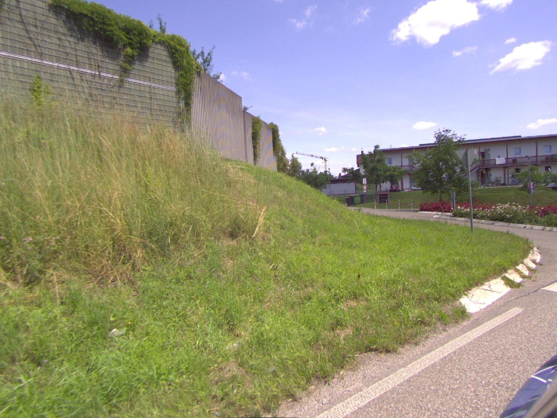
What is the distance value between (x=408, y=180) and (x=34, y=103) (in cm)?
5624

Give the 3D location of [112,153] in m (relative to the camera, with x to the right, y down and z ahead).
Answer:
(-2.75, -0.89, 5.62)

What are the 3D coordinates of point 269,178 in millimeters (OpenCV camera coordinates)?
(-306, -972, 11251)

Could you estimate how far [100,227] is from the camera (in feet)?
13.9

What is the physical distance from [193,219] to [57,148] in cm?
239

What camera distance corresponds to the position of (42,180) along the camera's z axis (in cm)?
446

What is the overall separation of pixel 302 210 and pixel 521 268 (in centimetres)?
495

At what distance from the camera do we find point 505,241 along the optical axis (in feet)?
33.7

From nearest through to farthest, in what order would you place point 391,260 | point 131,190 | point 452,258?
point 131,190
point 452,258
point 391,260

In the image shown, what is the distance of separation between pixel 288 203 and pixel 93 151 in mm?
5037

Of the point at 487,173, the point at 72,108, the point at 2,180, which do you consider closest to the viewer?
the point at 2,180

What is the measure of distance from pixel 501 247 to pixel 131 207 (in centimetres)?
904

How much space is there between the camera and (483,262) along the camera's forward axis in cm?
699

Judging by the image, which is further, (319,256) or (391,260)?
(391,260)

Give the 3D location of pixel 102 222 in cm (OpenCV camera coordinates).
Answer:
(-221, 17, 426)

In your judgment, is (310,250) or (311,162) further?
(311,162)

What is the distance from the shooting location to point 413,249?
9.57 m

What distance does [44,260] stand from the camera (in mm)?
3642

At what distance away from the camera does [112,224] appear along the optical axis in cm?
433

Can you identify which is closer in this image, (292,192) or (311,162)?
(292,192)

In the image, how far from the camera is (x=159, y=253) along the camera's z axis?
4.65 meters

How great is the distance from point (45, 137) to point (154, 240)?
8.57 feet

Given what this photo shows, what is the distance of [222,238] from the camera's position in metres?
5.88
